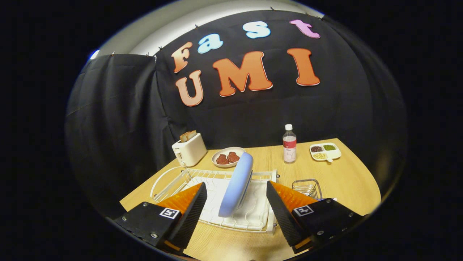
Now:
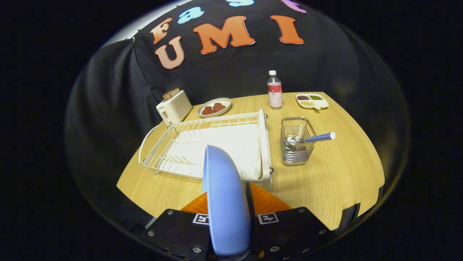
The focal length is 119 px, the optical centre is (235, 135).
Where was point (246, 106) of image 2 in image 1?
[260, 157]
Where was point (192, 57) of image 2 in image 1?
[211, 98]
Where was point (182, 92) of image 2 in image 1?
[198, 135]
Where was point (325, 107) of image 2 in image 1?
[337, 158]
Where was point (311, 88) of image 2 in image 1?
[325, 136]
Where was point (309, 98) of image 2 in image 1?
[322, 148]
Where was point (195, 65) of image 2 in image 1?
[214, 107]
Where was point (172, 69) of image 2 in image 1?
[191, 107]
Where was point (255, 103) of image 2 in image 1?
[269, 154]
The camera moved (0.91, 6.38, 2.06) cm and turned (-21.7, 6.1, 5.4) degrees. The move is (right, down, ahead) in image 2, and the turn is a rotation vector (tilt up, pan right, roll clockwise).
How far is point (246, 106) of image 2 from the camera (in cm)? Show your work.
Same point in image 1: (260, 157)
Lens distortion: too large to triangulate
Estimated depth ≈ 57.7 cm
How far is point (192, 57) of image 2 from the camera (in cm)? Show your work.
Same point in image 1: (211, 98)
Lens distortion: too large to triangulate
Estimated depth ≈ 59.6 cm
